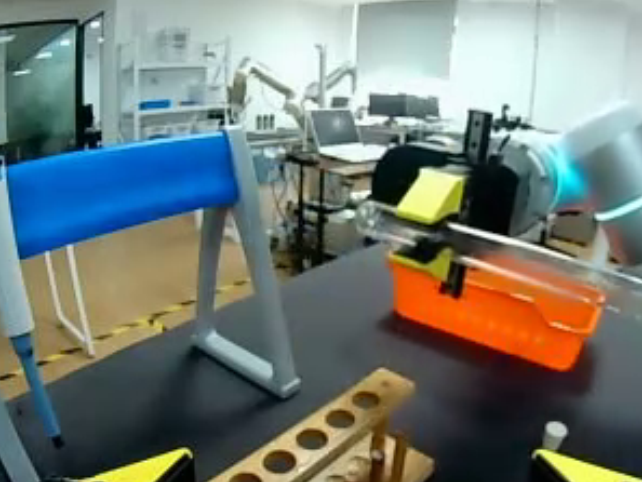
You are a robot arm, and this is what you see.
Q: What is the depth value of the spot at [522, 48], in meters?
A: approximately 4.784 m
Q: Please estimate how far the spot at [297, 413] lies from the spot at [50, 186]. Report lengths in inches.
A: approximately 12.4 in
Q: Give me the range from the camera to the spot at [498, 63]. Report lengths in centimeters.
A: approximately 504.0 cm
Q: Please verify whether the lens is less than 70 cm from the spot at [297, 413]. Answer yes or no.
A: yes
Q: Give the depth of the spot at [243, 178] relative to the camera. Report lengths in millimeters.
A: approximately 433 mm
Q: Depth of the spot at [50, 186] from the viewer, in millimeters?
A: approximately 302 mm
